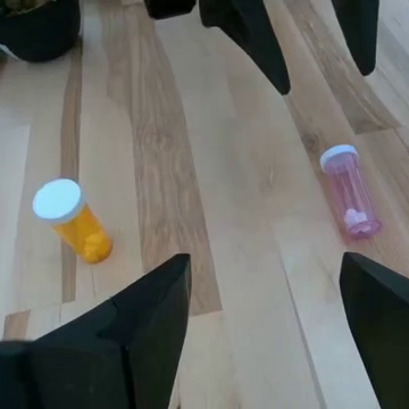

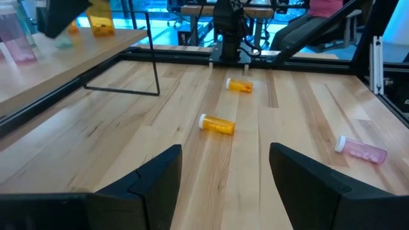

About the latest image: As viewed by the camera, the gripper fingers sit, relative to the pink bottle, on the left.
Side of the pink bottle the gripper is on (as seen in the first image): left
